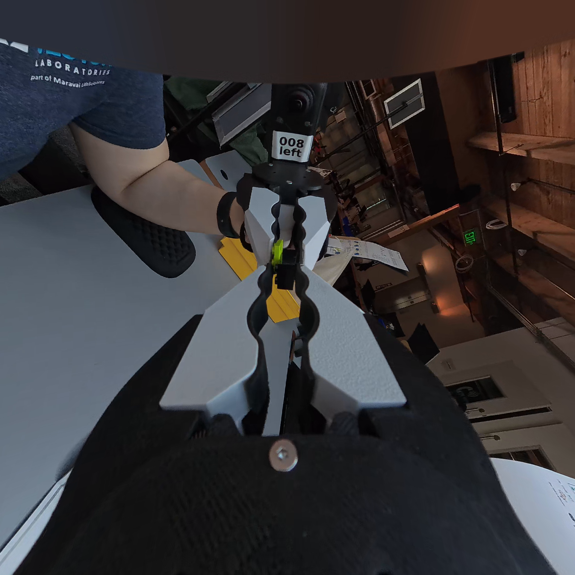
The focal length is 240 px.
the spot at (41, 255) depth (millimetres)	285
line length the spot at (574, 569) to the spot at (530, 67) (millimetres)	4628
distance camera to the spot at (510, 86) (millimetres)	2775
range to the spot at (574, 569) (millimetres)	303
camera distance difference the spot at (386, 317) vs the spot at (32, 512) (millimetres)	3345
the spot at (530, 67) depth estimate (millimetres)	2844
the spot at (32, 512) → the spot at (386, 317) length (millimetres)	3750
depth to the spot at (179, 573) (millimetres)	37
